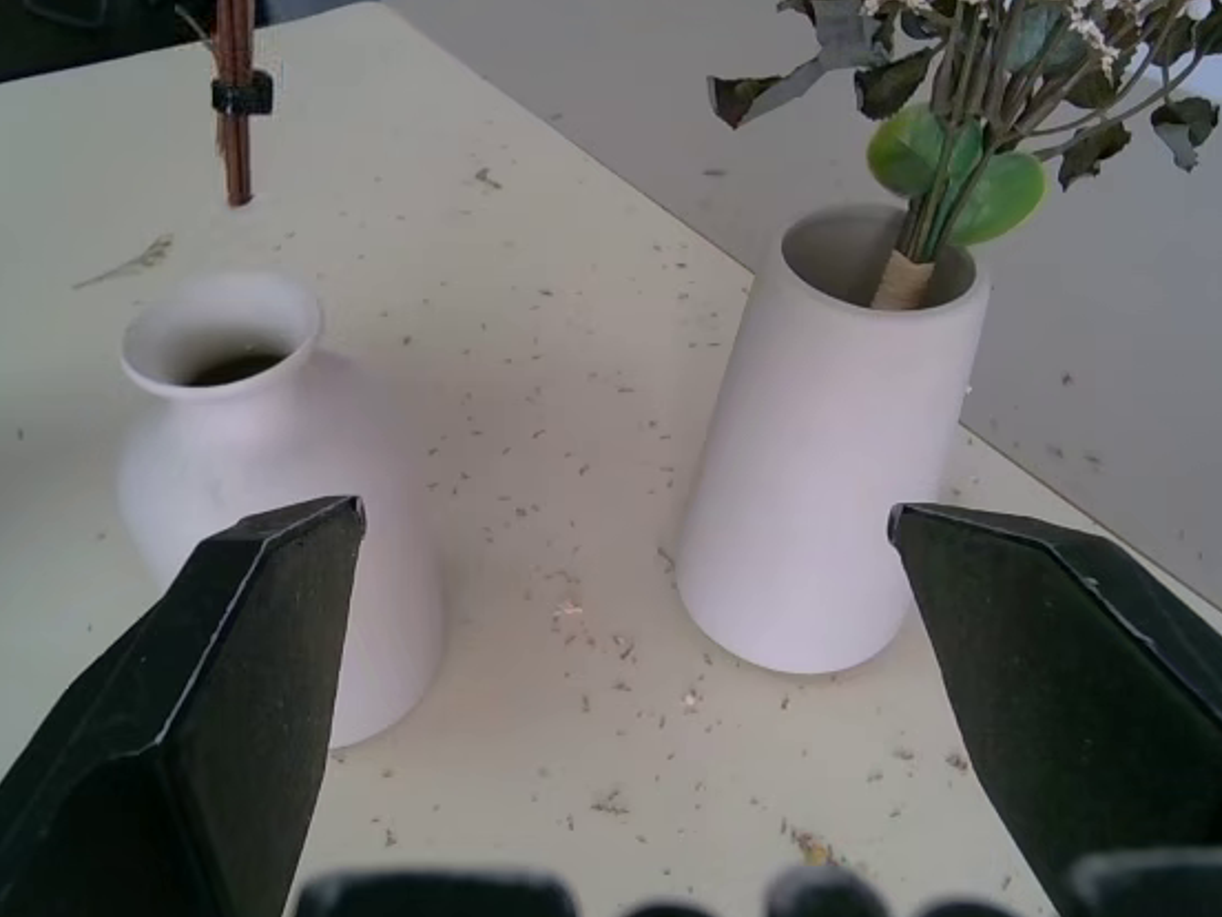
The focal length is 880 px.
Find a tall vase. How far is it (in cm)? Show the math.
Location: (831, 441)
Edge pixels: (715, 404), (945, 469)
Size in the image = √((945 − 715)² + (469 − 404)²) = 239 px
Actual size ≈ 6.8 cm
Distance from the camera = focal length × actual size ÷ size in the image = 880 × 6.8 ÷ 239 = 25.0 cm
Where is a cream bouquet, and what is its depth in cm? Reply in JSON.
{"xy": [1008, 1], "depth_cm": 18.5}
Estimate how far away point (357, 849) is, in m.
0.257
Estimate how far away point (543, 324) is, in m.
0.437
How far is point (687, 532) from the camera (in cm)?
29.9
